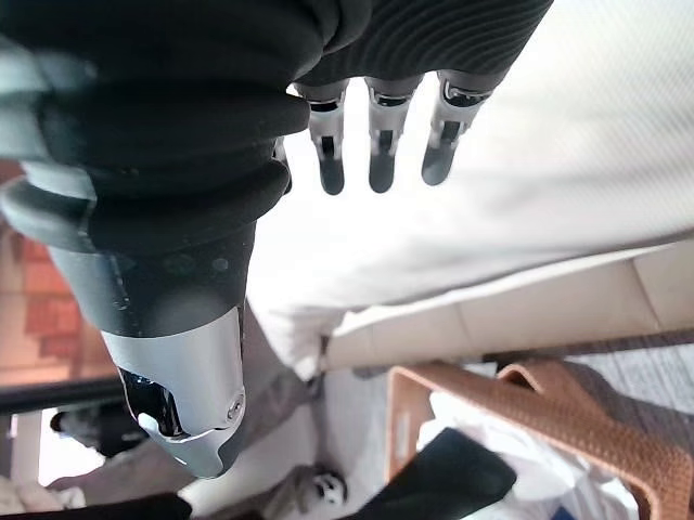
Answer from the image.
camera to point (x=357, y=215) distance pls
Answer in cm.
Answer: The range from the camera to point (x=357, y=215) is 40.7 centimeters.
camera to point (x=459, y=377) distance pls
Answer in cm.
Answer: The range from the camera to point (x=459, y=377) is 55.5 centimeters.
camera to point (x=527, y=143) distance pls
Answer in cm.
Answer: The range from the camera to point (x=527, y=143) is 26.5 centimeters.
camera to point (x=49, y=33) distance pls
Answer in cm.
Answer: The range from the camera to point (x=49, y=33) is 3.6 centimeters.
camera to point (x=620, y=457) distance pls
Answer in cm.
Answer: The range from the camera to point (x=620, y=457) is 36.6 centimeters.
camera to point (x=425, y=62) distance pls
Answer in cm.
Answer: The range from the camera to point (x=425, y=62) is 9.2 centimeters.
